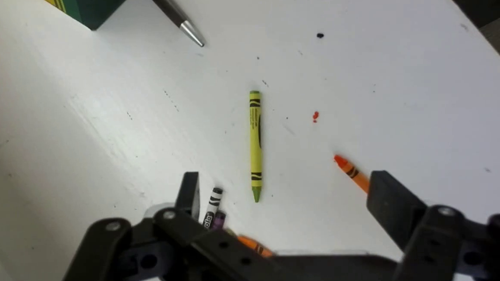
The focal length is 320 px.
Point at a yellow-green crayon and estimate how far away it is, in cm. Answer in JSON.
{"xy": [256, 142], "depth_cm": 25.6}
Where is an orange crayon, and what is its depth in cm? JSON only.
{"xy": [350, 173], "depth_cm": 24.9}
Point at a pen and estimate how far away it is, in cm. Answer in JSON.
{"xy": [170, 10], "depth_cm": 26.3}
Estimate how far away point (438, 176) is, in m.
0.244
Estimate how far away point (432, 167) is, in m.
0.245
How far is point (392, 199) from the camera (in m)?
0.138
